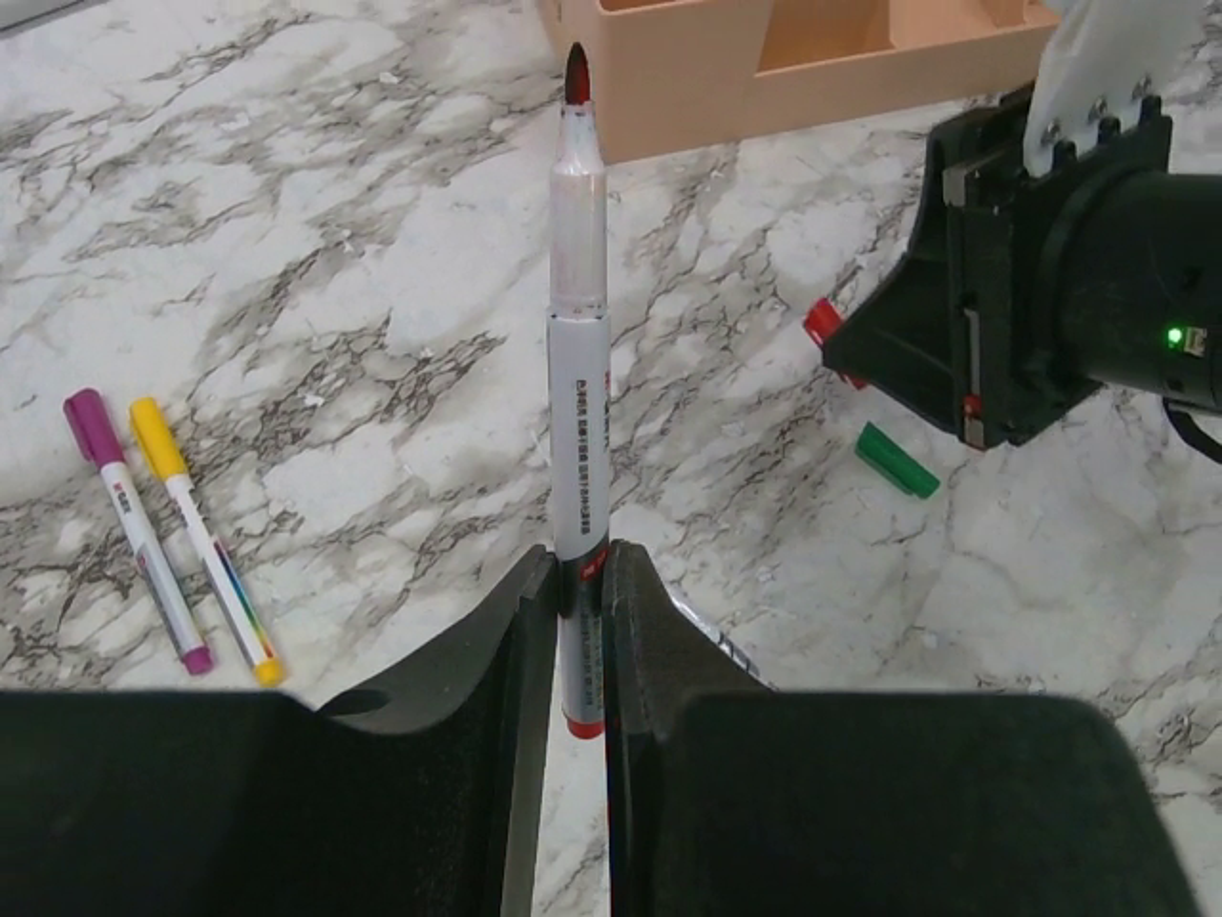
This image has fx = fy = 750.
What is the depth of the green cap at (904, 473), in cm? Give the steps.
True span ≈ 4.0 cm
Endpoints: (860, 435), (930, 495)
Apparent span = √((930 - 860)² + (495 - 435)²) = 92 px
Depth = focal length · true span / apparent span = 750 · 4.0 / 92 = 32.6 cm
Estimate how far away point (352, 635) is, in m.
0.302
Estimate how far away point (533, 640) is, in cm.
10.4
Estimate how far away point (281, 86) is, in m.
0.413
